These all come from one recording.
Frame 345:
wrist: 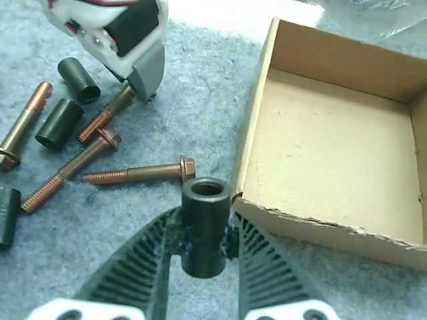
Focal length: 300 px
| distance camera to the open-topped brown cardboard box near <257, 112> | 7.3 inches. |
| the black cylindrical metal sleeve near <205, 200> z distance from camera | 4.2 inches. |
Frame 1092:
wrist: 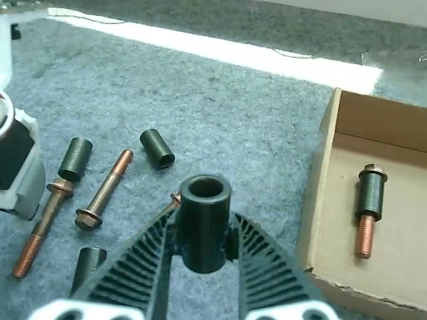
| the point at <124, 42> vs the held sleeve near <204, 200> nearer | The held sleeve near <204, 200>. |
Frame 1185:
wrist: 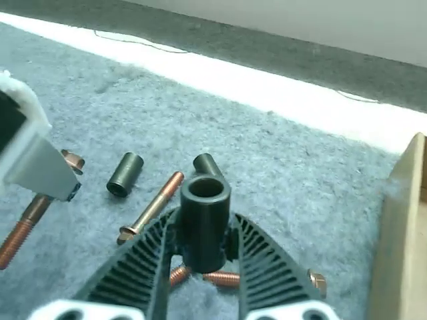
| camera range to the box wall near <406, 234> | 6.4 inches. |
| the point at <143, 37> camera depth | 16.9 inches. |
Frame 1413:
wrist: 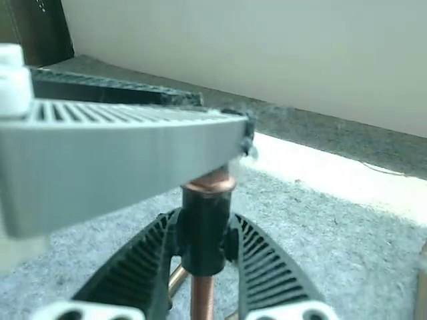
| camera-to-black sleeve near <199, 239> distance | 4.3 inches. |
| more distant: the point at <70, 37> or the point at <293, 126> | The point at <70, 37>. |
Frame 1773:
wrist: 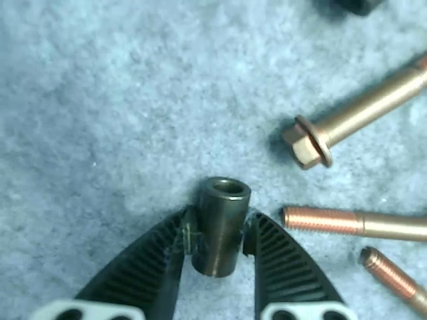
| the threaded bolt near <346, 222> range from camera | 4.5 inches. |
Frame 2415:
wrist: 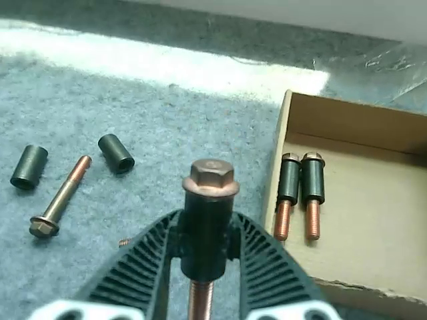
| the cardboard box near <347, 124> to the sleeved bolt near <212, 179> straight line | 8.2 inches. |
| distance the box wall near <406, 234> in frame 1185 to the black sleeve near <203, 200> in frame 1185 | 4.8 inches. |
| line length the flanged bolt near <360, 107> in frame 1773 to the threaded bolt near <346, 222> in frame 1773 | 1.7 inches. |
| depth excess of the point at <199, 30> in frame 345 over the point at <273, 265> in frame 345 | 7.7 inches. |
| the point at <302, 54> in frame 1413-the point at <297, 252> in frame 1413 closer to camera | The point at <297, 252> in frame 1413. |
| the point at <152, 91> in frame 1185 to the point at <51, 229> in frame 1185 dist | 7.1 inches. |
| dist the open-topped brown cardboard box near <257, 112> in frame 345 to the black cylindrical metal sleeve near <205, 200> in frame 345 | 3.7 inches. |
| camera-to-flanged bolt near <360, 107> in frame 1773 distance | 3.8 inches. |
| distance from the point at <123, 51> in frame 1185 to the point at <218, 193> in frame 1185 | 13.7 inches. |
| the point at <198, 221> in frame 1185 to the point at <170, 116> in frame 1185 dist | 8.5 inches. |
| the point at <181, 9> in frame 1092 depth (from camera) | 16.0 inches. |
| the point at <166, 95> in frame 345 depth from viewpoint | 9.7 inches. |
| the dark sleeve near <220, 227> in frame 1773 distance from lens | 4.1 inches. |
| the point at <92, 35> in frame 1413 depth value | 25.4 inches. |
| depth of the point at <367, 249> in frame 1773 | 4.9 inches. |
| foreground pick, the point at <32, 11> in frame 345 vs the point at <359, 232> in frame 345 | The point at <359, 232> in frame 345. |
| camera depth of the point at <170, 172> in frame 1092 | 10.2 inches. |
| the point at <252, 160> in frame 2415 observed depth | 10.7 inches. |
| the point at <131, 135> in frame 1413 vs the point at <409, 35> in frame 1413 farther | The point at <409, 35> in frame 1413. |
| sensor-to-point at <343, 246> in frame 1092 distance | 8.7 inches. |
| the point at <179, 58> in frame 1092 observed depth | 13.7 inches. |
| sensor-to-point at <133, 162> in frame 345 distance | 8.5 inches. |
